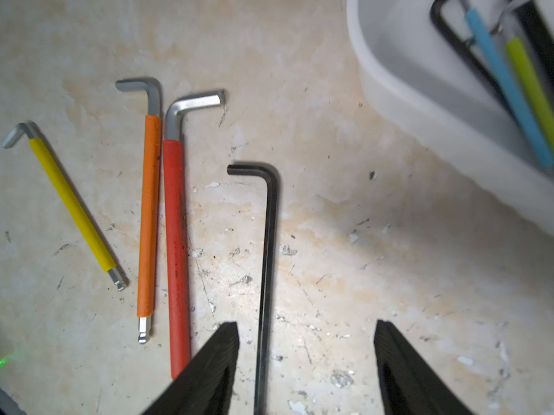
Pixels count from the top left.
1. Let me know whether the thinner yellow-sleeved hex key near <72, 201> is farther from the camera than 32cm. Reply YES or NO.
NO
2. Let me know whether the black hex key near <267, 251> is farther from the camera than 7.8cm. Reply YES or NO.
YES
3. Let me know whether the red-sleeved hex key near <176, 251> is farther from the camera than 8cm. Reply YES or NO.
YES
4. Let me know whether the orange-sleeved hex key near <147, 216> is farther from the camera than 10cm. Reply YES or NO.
YES
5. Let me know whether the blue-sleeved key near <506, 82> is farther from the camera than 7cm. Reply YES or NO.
YES
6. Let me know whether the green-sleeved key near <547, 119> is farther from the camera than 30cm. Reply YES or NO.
NO
